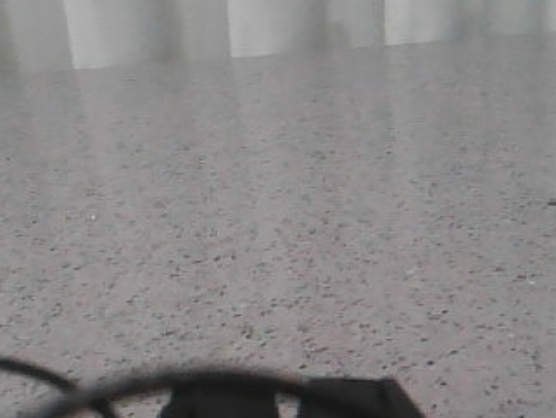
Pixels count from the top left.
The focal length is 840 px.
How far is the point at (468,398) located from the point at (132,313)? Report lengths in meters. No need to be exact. 0.13 meters
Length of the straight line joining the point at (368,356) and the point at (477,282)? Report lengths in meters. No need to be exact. 0.06 meters
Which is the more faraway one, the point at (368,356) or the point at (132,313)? the point at (132,313)
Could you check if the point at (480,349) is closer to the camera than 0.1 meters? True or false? false
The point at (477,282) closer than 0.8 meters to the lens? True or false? true
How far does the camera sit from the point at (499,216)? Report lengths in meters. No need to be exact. 0.36 meters
